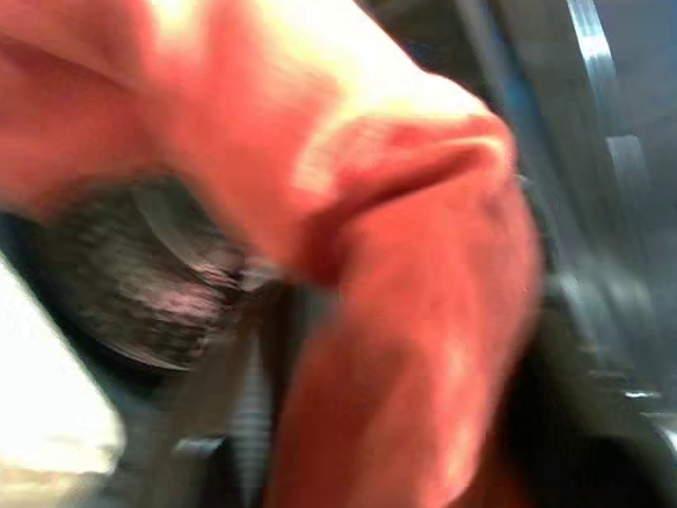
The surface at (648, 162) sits 285 mm from the camera.
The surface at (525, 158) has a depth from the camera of 295 mm.
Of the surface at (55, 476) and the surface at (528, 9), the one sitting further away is the surface at (55, 476).
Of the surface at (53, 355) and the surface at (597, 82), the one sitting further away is the surface at (53, 355).
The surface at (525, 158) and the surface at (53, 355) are 431 mm apart.
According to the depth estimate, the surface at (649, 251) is 310 mm from the camera.
